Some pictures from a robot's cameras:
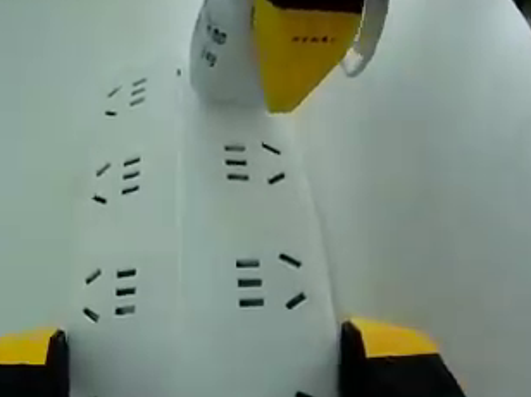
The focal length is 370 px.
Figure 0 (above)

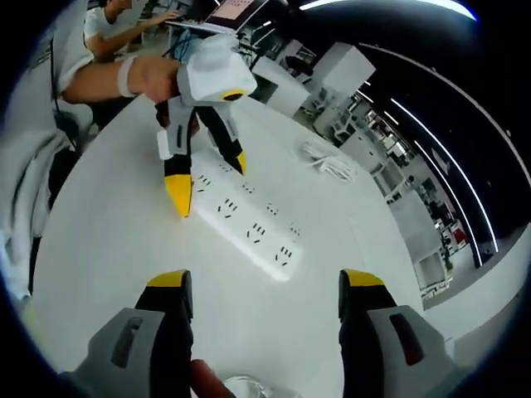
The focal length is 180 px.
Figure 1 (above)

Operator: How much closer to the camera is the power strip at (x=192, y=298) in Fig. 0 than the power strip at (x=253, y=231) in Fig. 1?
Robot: 100 millimeters
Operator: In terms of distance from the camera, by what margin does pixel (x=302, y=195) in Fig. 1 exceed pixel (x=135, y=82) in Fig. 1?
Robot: 222 millimeters
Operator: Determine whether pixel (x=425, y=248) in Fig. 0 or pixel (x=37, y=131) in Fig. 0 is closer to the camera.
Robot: pixel (x=425, y=248) in Fig. 0
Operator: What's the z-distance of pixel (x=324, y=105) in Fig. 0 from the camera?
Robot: 185 millimeters
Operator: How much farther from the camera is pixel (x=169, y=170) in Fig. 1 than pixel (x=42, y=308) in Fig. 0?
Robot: 33 millimeters
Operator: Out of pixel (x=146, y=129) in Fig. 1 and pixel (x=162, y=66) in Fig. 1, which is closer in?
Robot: pixel (x=162, y=66) in Fig. 1
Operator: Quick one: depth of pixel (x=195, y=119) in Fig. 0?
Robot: 162 millimeters
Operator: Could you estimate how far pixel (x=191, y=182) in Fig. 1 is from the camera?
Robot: 180 millimeters
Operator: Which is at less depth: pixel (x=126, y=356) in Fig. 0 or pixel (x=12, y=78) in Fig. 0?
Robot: pixel (x=126, y=356) in Fig. 0
